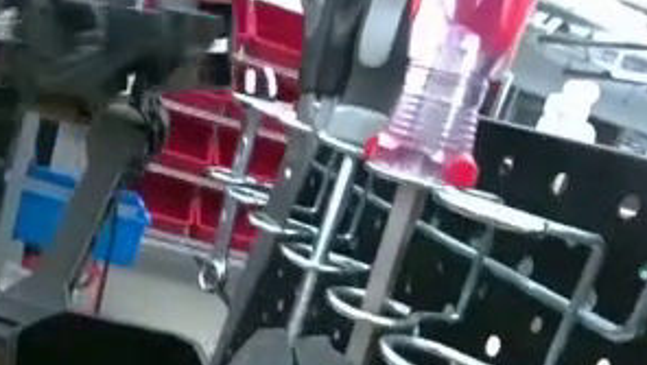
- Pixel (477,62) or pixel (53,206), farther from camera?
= pixel (53,206)
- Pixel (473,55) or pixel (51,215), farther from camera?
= pixel (51,215)
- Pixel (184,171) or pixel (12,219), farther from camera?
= pixel (184,171)
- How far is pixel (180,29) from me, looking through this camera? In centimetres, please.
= 40
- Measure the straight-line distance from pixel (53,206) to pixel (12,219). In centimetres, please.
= 15
